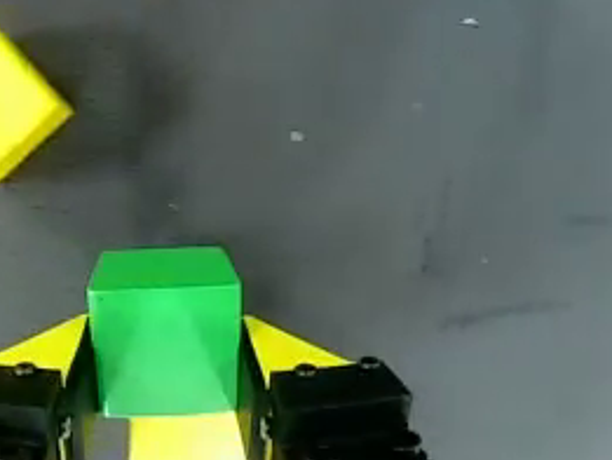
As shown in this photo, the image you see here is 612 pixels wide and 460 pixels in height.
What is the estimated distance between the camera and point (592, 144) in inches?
7.07

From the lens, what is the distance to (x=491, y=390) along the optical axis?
184 millimetres

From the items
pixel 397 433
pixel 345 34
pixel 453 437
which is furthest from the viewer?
pixel 453 437

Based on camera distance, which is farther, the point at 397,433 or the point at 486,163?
the point at 486,163

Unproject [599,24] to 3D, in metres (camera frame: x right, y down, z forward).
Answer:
(0.132, -0.077, 0.173)

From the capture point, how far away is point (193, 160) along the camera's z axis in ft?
0.43

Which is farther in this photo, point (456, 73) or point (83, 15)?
point (456, 73)

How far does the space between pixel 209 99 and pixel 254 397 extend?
8.1 cm

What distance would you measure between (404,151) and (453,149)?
1.9 cm

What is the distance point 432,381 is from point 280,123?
10.7 cm

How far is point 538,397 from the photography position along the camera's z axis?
196mm

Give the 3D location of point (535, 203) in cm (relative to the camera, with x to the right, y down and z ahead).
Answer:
(8.7, -0.6, 17.3)

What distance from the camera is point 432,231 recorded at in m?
0.16

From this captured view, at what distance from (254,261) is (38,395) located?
83 millimetres

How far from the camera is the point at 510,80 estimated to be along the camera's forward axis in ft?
0.53

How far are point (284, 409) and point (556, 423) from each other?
0.20 m

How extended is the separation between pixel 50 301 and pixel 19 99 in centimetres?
6.4

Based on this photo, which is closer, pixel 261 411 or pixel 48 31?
pixel 261 411

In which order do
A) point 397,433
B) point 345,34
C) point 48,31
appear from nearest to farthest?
point 397,433, point 48,31, point 345,34

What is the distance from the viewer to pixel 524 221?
0.17 m

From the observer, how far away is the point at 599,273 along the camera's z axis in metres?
0.19

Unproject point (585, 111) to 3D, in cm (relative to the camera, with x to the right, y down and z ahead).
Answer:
(11.6, -4.1, 17.6)

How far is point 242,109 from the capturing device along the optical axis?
0.13 meters
